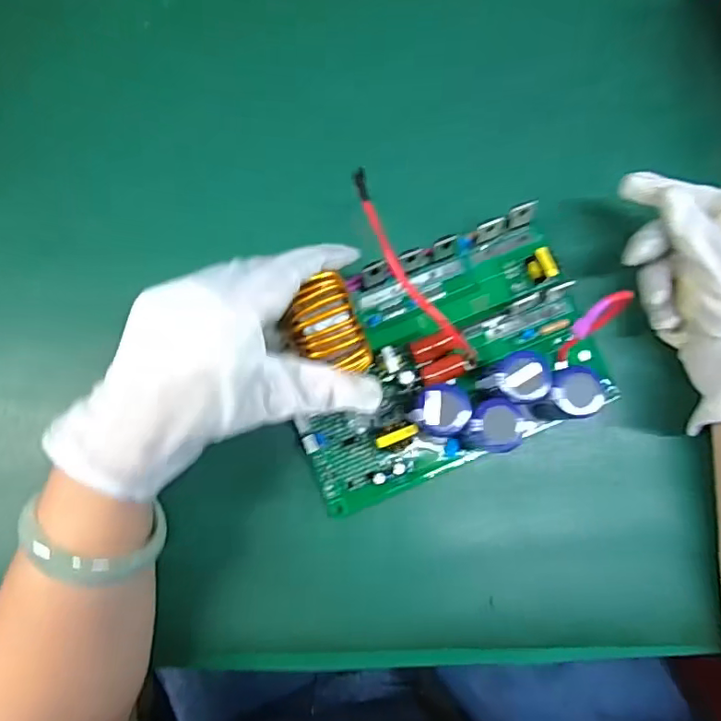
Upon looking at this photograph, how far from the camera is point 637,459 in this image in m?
0.352

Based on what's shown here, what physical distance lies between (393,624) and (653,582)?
0.564 ft

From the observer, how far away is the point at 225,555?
0.341 m

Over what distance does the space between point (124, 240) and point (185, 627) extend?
0.398 metres

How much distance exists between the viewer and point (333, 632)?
359 mm

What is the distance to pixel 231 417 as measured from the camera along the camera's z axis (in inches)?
10.39

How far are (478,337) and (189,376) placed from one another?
187 mm

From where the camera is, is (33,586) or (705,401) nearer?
(33,586)

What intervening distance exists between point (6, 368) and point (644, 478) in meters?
0.587

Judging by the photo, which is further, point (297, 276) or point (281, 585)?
point (281, 585)

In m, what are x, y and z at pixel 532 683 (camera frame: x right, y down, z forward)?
(0.122, 0.228, 0.380)

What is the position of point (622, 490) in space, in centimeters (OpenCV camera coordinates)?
(17.4, 8.6, 35.6)

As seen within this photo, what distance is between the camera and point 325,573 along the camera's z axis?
0.365 meters

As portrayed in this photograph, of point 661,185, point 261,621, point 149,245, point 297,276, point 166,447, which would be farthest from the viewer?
point 149,245

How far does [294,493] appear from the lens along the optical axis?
36.3 centimetres

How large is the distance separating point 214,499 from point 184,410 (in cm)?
11.8

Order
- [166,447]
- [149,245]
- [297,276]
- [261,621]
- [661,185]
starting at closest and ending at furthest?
1. [166,447]
2. [297,276]
3. [661,185]
4. [261,621]
5. [149,245]

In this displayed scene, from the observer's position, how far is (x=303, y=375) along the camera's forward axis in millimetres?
281

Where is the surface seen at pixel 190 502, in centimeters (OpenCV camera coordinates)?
(-10.8, 9.0, 34.0)

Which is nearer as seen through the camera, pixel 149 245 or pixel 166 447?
pixel 166 447

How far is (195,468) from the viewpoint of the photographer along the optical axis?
13.62 inches

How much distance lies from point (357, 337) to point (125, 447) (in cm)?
12.8

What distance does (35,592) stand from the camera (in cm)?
25.9
